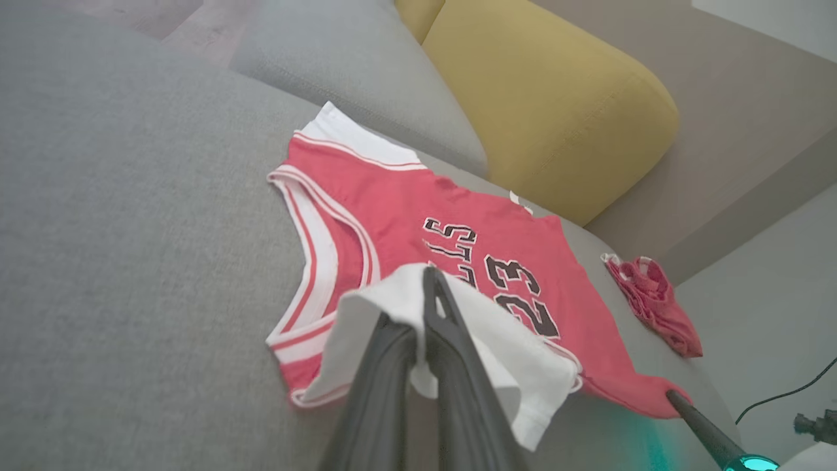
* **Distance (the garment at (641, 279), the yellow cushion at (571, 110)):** 38.3 cm.
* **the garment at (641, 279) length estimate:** 17.4 cm.
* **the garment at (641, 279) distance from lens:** 51.9 cm.
